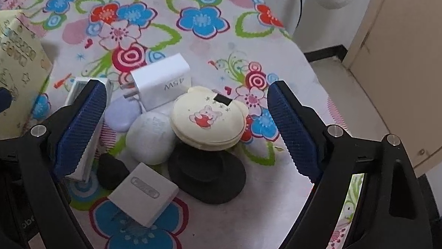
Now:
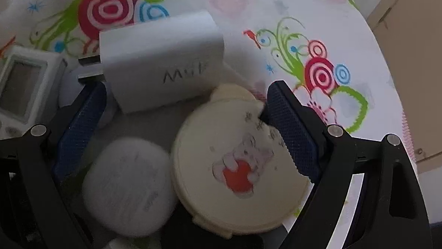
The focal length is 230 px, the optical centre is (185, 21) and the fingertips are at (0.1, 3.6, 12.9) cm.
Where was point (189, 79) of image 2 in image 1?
[176, 87]
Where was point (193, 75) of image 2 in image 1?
[178, 84]
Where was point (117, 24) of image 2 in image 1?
[136, 63]
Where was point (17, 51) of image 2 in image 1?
[79, 79]
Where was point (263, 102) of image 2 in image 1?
[216, 93]
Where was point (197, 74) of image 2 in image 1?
[179, 84]
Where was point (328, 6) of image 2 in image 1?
[266, 41]
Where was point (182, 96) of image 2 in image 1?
[174, 93]
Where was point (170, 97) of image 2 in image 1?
[168, 98]
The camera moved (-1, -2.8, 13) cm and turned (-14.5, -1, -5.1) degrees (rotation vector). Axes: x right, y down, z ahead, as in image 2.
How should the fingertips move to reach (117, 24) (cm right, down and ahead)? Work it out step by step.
Same point in image 1: (136, 63)
Lens distortion: small
With the camera's turn undone = (136, 63) rotated by (14.5, 1, 5.1) degrees = (140, 0)
Shift in y = 0 − 24 = -24 px
Pixels from centre = 0 − 21 = -21 px
Depth = (focal length × move down − pixels from centre × move ahead) ÷ shift = (230 × (-2.8) − (-21) × 13) ÷ (-24) = (-644 − (-273)) ÷ (-24) = -371 ÷ (-24) = 15.5 cm
Right of the camera ≈ -4.8 cm
Down from the camera ≈ 0.2 cm
From the fingertips = (right, down, depth) − fingertips = (-4.8, 0.2, 15.5) − (0.1, 3.6, 12.9) = (-4.9, -3.4, 2.6) cm
Between the fingers? no
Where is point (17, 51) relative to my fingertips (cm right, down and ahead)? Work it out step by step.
Same point in image 1: (79, 79)
Lens distortion: too large to triangulate
Depth by eye ≈ 12.3 cm
Right of the camera ≈ -11.3 cm
Down from the camera ≈ 2.0 cm
From the fingertips = (right, down, depth) − fingertips = (-11.3, 2.0, 12.3) − (0.1, 3.6, 12.9) = (-11.4, -1.6, -0.6) cm
Between the fingers? no
